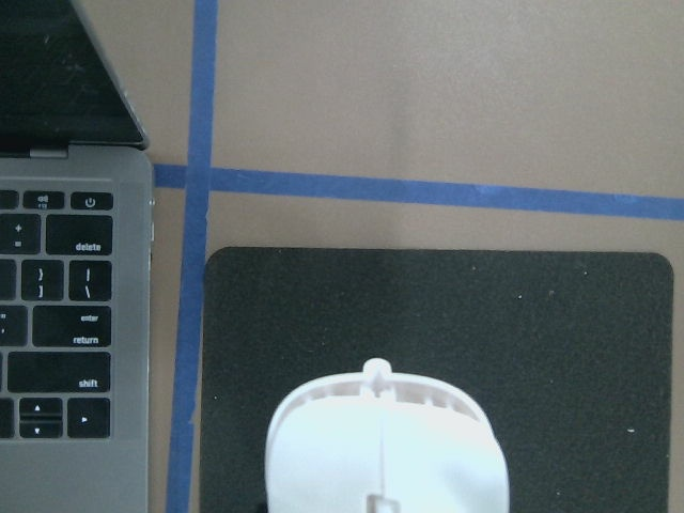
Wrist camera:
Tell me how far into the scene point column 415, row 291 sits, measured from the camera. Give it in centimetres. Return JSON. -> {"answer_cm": 21.8}
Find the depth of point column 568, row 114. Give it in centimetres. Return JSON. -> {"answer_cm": 22.1}
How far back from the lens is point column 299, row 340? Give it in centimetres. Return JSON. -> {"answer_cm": 21.6}
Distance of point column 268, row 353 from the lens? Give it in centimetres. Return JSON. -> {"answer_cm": 21.6}
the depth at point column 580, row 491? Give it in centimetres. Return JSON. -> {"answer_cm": 22.2}
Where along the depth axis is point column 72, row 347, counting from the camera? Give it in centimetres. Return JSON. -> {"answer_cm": 20.4}
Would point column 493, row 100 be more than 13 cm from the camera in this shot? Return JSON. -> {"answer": true}
